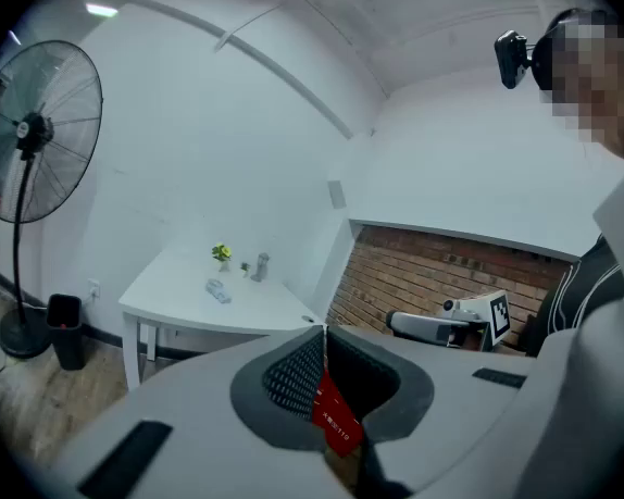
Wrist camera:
Prompt: When you look at this picture and think about how far things are from the camera, which would you say is nearer, the surface at <292, 156> or the surface at <466, 174>?
Response: surface at <466, 174>

Prompt: When you look at this picture and think about how far things are from the camera, which would you say is nearer, the surface at <308, 319> or the surface at <283, 135>?
Response: surface at <308, 319>

Prompt: Distance of the surface at <406, 116> from the lens? Use cm. Round it. Leave out the unit.
Response: 109

Prompt: Please determine how far apart the surface at <406, 116> and the surface at <357, 221> are. Use cm. Round it. Leave out the unit.
Response: 110

Prompt: what depth is the surface at <295, 288> at
Use cm. Round it. Leave out the unit.
Response: 126

